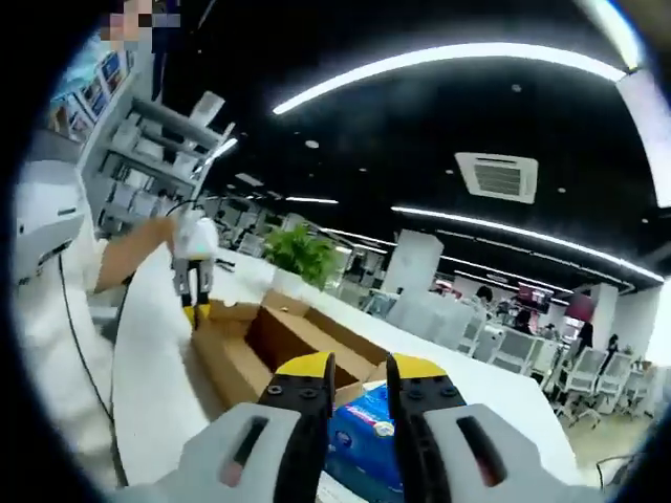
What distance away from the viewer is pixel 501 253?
4.580 m

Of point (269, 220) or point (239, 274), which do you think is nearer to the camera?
point (239, 274)

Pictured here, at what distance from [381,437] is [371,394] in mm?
57

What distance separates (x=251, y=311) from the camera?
1.401 feet

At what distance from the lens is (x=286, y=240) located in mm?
911

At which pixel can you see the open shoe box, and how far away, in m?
(261, 346), 0.407 m

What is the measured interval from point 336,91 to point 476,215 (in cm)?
292.7

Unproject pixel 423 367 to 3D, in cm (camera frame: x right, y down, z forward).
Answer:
(3.2, 5.1, 8.8)

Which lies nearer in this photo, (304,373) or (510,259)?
(304,373)

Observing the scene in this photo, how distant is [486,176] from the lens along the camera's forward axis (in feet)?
7.008

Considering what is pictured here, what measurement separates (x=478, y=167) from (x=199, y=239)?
260.5cm

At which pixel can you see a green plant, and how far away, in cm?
(299, 252), 90.2 cm

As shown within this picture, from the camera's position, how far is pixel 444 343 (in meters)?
1.024

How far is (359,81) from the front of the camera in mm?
1740

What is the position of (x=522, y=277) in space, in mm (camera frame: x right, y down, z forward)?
(4151, 543, 4211)

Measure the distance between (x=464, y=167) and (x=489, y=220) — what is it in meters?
1.557

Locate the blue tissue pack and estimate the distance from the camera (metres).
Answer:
(367, 432), 0.139 metres

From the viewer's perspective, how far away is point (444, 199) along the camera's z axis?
11.102 feet

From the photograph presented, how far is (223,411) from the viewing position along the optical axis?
7.85 inches
